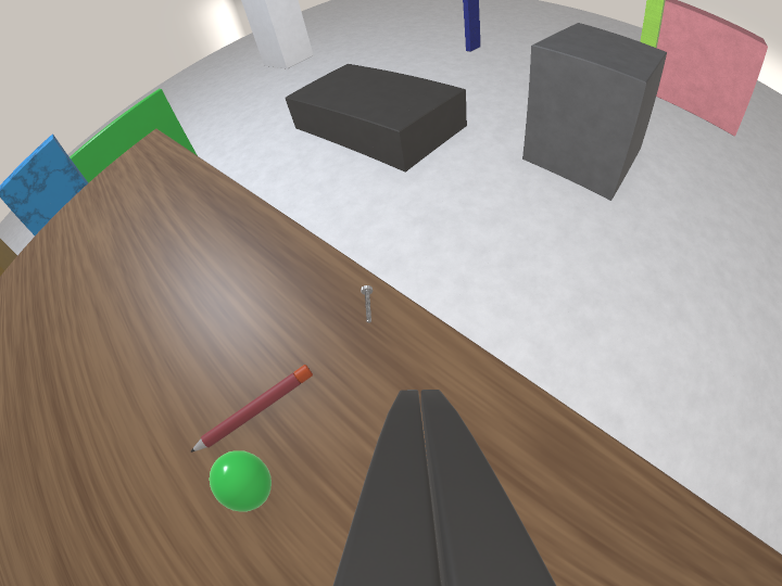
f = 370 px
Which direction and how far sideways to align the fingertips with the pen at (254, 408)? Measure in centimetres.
Left 11 cm.
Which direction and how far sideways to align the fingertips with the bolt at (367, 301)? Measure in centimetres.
Left 3 cm.
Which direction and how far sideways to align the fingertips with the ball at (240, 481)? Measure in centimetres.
Left 10 cm.
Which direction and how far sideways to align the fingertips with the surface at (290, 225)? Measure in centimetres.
Left 12 cm.
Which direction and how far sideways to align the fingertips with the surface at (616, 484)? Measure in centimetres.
Right 14 cm.
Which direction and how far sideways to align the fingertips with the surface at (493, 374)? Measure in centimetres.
Right 6 cm.
